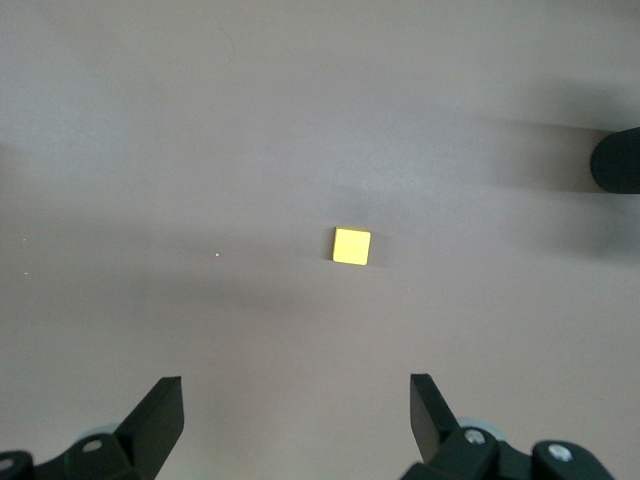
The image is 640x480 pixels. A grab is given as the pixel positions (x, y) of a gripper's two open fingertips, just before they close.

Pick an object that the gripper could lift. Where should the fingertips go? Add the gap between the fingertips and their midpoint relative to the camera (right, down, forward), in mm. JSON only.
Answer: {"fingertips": [[327, 241], [372, 247]], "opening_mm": 70, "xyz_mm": [43, 5, 599]}

